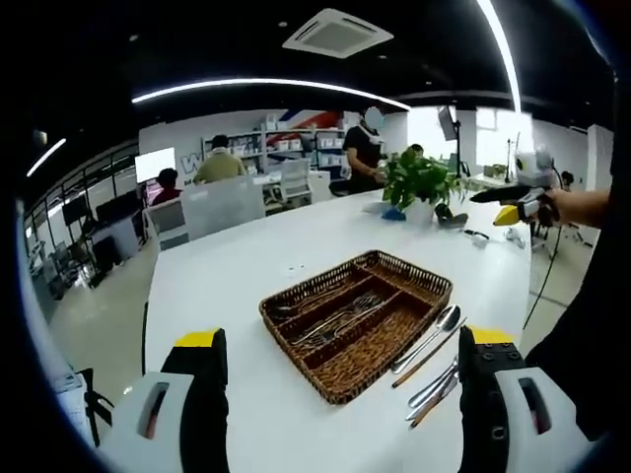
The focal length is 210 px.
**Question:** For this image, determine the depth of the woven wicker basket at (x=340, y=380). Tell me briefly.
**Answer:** Somewhere near 27.5cm.

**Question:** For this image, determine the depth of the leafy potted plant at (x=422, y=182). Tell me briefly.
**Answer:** Somewhere near 73.5cm.

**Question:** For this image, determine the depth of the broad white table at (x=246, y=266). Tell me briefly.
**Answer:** Somewhere near 61.7cm.

